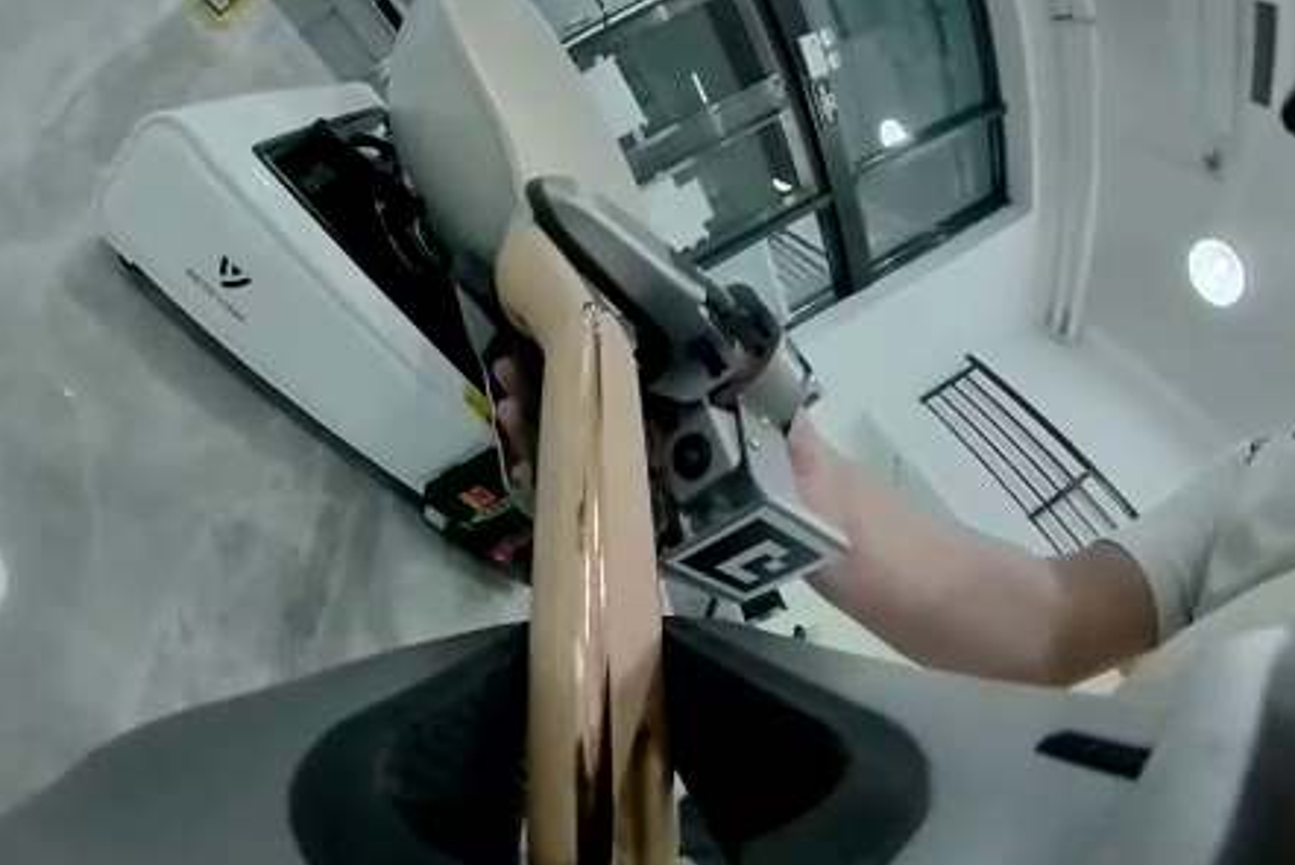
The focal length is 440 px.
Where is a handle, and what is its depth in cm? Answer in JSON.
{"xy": [599, 775], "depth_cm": 6.7}
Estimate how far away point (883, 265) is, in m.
3.07
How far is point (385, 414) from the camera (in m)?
0.18
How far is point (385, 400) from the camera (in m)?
0.18
